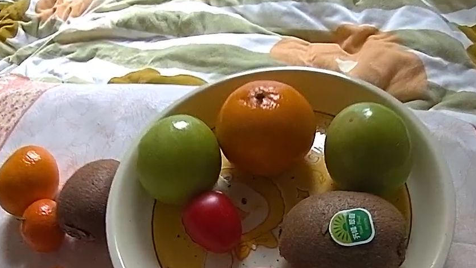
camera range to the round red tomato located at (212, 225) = 18.6 centimeters
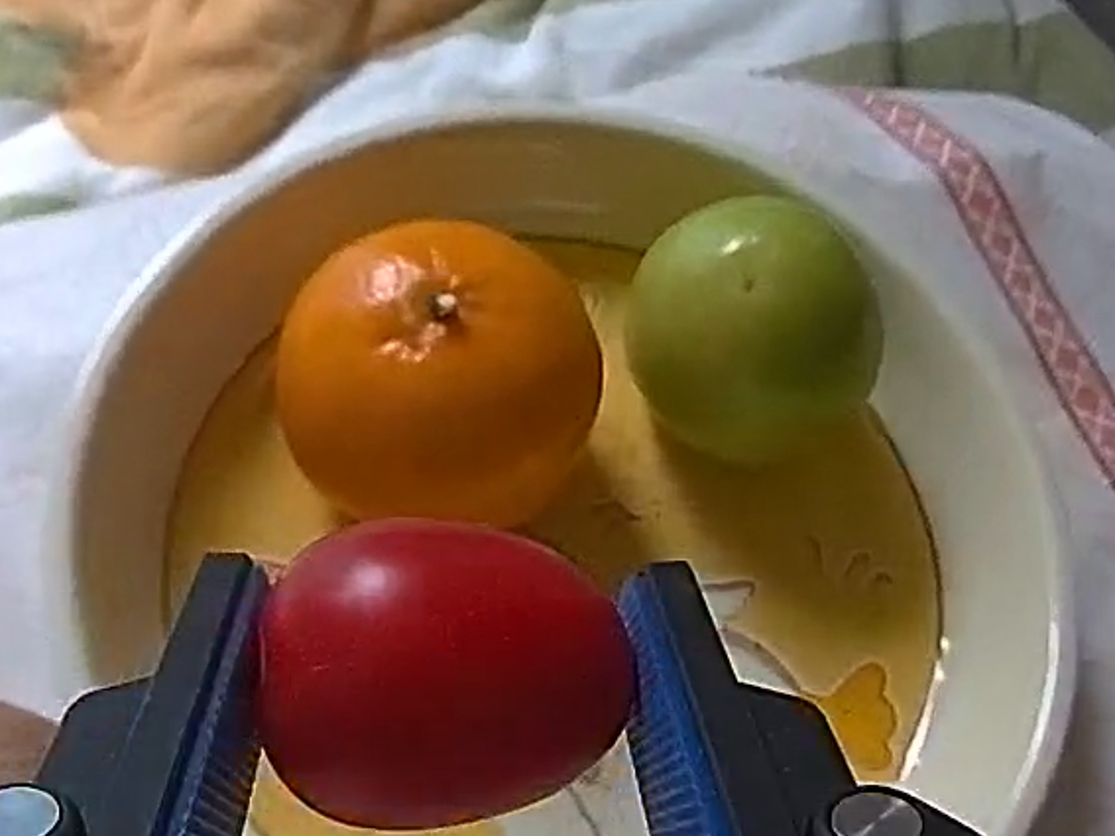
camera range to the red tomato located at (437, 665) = 9.9 centimeters
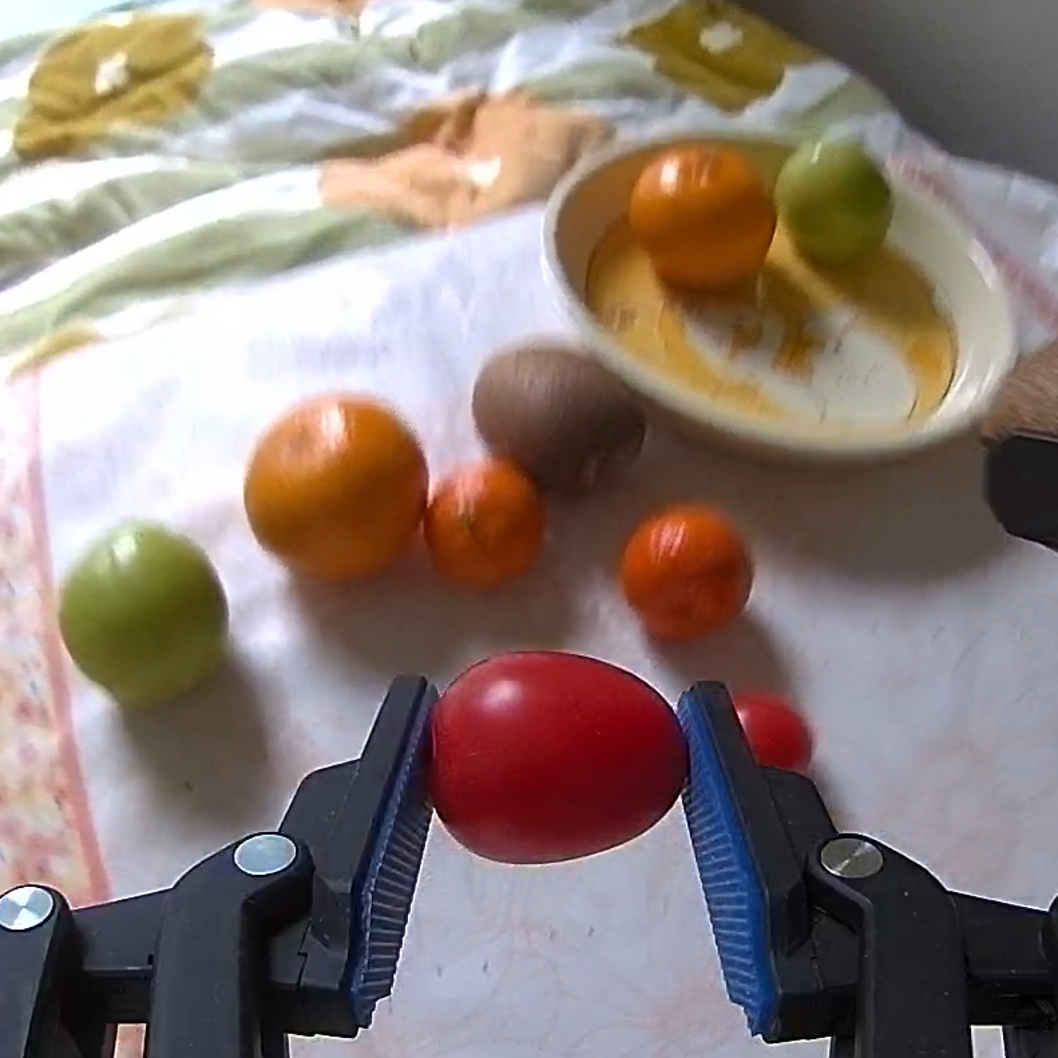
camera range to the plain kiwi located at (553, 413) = 25.7 centimeters
